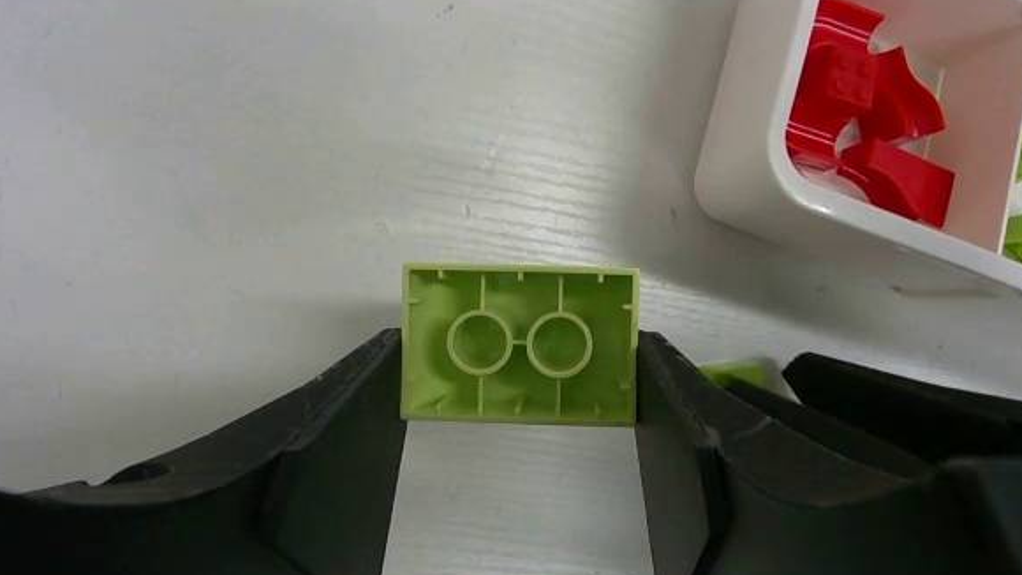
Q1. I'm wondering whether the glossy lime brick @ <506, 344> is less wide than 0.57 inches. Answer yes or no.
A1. No

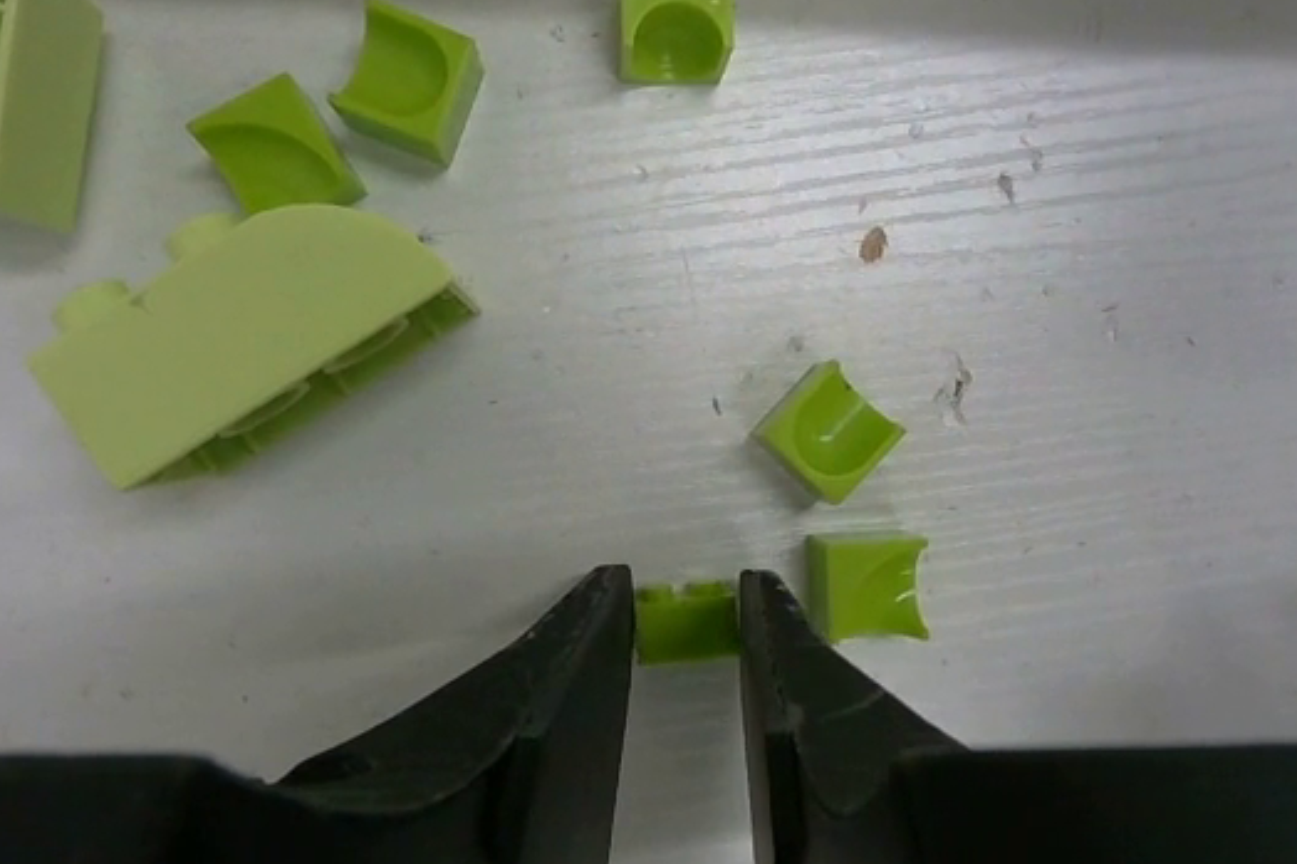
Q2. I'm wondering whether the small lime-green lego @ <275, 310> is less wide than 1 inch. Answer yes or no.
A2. No

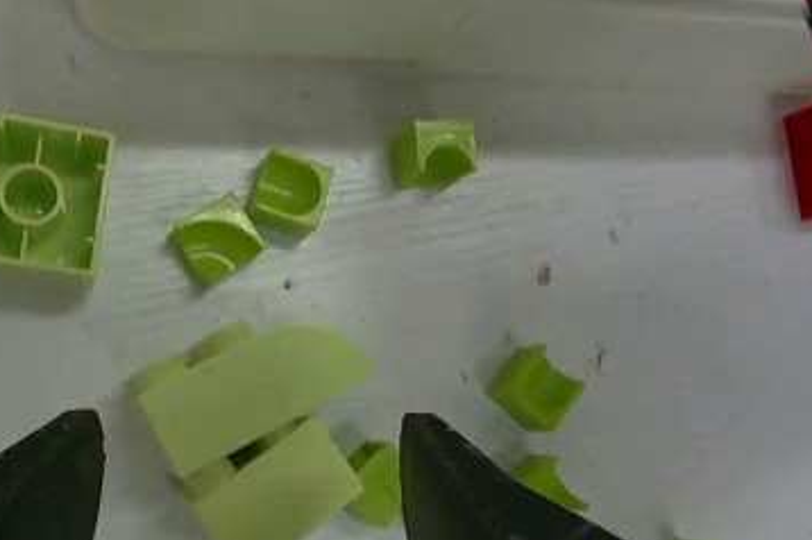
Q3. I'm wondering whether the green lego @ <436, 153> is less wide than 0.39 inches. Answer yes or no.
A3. No

